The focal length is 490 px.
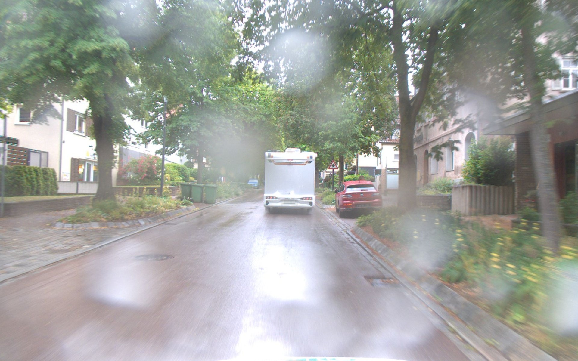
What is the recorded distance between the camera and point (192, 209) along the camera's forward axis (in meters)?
22.2

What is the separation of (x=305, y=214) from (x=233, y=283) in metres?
13.7

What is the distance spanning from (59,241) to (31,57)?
14.6 ft

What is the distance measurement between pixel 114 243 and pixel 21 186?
12.4 meters

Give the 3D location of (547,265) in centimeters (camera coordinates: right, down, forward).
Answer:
(239, 79, 459)

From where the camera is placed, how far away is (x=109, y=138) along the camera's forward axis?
53.3ft

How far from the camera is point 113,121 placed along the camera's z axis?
1635cm

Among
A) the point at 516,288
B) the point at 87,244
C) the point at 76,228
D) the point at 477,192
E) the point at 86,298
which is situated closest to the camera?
the point at 516,288

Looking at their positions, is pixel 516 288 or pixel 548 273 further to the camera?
pixel 516 288

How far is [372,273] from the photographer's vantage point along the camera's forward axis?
825 centimetres

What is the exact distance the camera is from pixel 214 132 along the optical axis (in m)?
32.2

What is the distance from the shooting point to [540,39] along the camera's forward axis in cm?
631

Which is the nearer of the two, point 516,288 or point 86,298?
point 516,288

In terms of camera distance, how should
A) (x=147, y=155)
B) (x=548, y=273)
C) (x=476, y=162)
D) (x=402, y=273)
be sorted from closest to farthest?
(x=548, y=273), (x=402, y=273), (x=476, y=162), (x=147, y=155)

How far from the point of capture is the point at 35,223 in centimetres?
1415

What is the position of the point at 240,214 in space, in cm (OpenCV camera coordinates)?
(-225, 147, 2061)

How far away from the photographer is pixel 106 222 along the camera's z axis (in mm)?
14214

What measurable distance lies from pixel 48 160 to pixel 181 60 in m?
18.3

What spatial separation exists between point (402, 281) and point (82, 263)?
18.8 feet

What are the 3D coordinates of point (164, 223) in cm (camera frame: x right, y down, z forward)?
(-436, 149, 1636)

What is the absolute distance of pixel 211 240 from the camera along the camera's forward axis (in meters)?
12.2

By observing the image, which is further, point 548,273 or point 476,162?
point 476,162

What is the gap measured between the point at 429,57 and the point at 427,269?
21.2 feet
